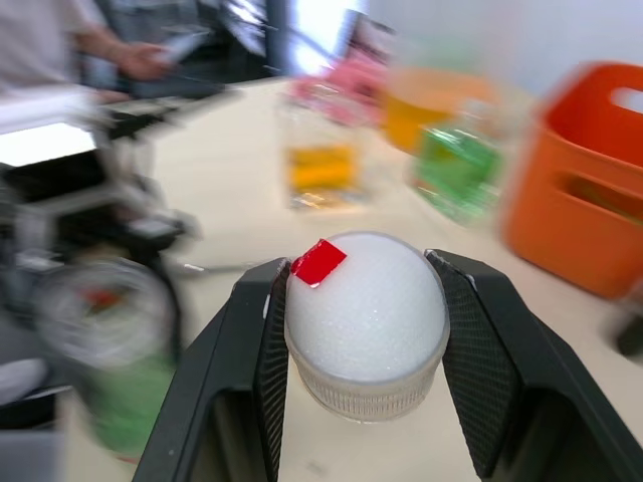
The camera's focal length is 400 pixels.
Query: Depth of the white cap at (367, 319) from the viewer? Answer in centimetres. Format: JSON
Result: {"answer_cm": 8.1}
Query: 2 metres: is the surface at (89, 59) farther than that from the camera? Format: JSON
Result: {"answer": false}
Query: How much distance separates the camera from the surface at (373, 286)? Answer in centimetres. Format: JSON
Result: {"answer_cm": 8.5}
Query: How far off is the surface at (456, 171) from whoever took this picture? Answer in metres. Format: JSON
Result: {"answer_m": 0.441}
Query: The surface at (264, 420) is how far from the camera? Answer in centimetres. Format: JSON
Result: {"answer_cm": 6.1}
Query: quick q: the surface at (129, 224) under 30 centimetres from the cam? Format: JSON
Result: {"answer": true}
